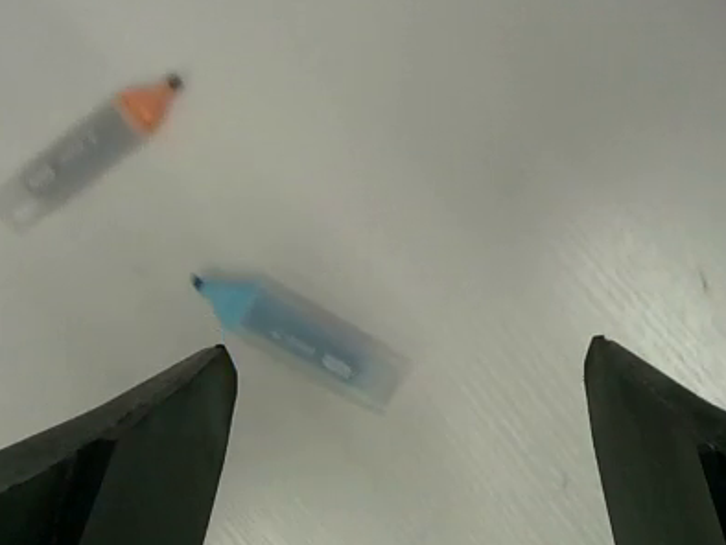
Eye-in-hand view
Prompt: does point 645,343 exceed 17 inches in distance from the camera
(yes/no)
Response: No.

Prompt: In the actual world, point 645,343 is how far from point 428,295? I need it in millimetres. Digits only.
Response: 93

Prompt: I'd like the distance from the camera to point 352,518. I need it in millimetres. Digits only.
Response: 313

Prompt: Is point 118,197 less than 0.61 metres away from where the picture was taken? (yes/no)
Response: Yes.

